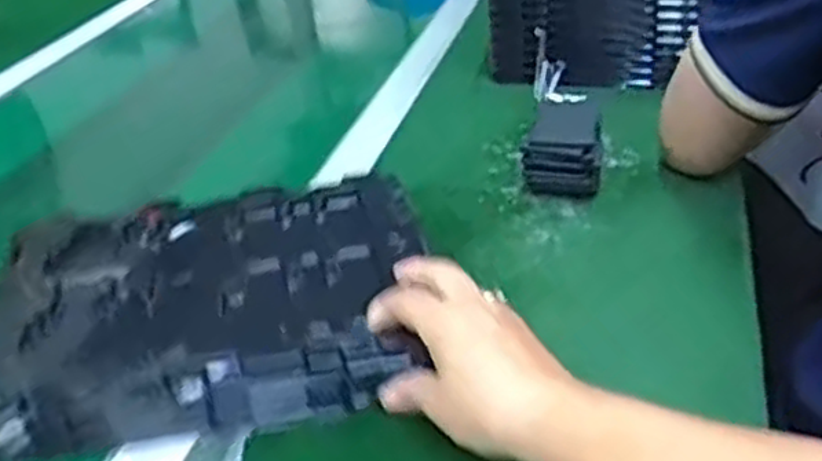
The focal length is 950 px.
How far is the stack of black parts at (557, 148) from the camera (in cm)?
75.5
